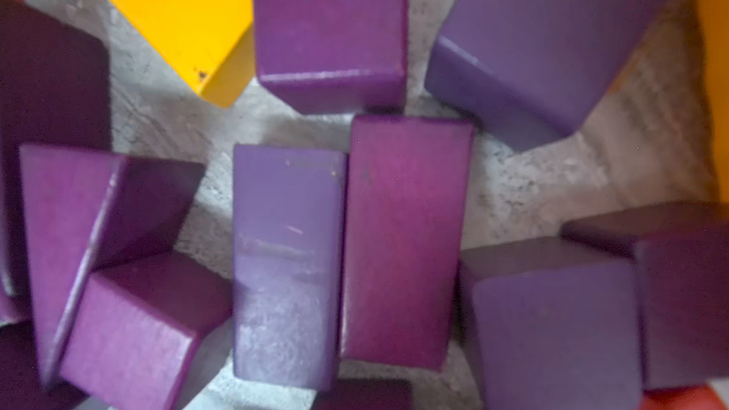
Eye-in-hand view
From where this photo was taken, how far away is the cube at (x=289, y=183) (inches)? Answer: 3.1 in
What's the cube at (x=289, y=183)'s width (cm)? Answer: 2.9 cm
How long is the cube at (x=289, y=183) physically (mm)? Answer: 60 mm
